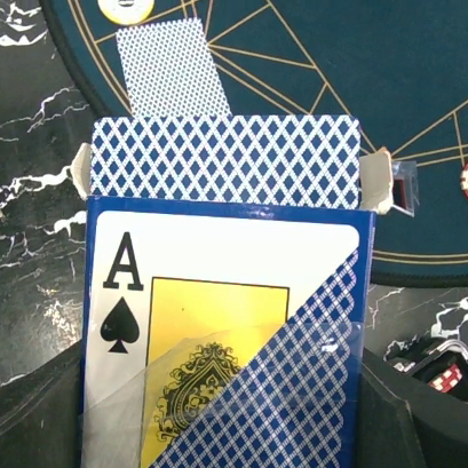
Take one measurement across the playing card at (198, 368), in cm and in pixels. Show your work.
Physical span: about 6.1 cm
Edge pixels: (85, 366), (357, 373)
Apparent span = sqrt((357 - 85)^2 + (373 - 366)^2) = 272 px
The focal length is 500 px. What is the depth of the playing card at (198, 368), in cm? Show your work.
Depth = focal length * physical span / apparent span = 500 * 6.1 / 272 = 11.2 cm
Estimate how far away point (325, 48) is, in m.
0.37
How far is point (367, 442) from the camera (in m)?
0.10
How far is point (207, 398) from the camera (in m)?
0.11
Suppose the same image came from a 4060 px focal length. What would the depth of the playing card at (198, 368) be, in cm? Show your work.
Depth = focal length * physical span / apparent span = 4060 * 6.1 / 272 = 91.1 cm
